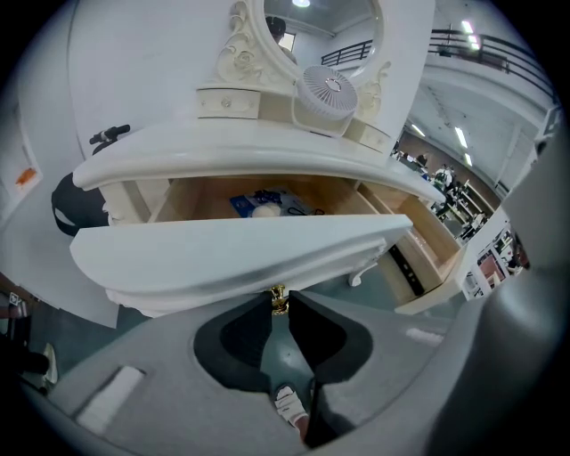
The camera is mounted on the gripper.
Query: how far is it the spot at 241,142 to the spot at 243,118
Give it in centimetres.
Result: approx. 28.6 cm
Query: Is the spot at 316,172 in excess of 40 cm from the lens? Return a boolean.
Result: false
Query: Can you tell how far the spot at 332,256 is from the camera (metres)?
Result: approx. 0.117 m
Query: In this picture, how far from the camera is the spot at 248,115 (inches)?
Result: approx. 11.8 in
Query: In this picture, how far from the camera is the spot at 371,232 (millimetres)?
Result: approx. 122 mm
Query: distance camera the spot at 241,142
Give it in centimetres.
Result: approx. 12.1 cm
